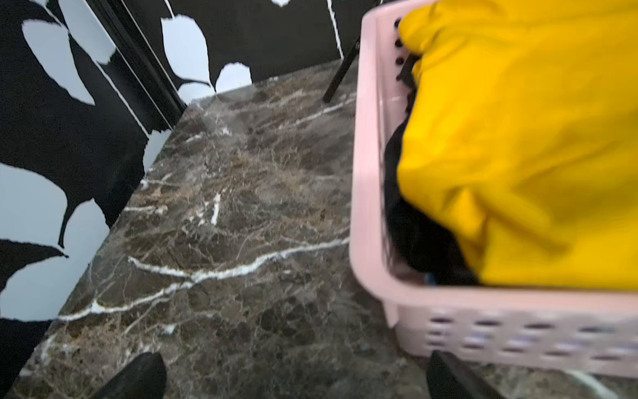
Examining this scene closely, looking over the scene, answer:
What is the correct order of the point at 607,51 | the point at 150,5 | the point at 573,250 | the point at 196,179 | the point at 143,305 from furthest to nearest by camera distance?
the point at 150,5, the point at 196,179, the point at 143,305, the point at 607,51, the point at 573,250

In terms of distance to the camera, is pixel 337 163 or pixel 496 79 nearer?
pixel 496 79

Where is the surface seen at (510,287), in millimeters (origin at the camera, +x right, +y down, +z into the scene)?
(68, 30, 104)

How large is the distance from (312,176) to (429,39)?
0.130 m

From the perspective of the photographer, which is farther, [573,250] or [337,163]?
[337,163]

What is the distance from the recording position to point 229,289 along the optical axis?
0.197 meters

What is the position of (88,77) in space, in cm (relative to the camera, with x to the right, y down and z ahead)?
(-29.6, -14.6, 33.1)

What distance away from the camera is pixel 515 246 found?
104 millimetres

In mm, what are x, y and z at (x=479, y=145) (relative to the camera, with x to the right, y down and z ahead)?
(72, -23, 133)

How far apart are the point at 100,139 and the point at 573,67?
1.472 ft

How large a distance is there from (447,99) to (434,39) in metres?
0.058

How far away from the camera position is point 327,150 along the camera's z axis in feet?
0.912

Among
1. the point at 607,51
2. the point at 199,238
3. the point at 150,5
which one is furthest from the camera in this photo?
the point at 150,5

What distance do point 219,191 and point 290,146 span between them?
0.088 metres

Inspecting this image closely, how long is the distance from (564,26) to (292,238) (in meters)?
0.197

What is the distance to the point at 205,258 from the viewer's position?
222 mm

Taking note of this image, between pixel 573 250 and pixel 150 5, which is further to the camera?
pixel 150 5

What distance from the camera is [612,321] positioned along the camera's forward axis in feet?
0.304

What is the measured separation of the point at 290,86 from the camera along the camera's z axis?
397 millimetres

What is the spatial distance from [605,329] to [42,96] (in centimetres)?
45.7

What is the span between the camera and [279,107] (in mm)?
364

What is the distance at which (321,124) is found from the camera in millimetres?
312

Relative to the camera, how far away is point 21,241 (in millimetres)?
240
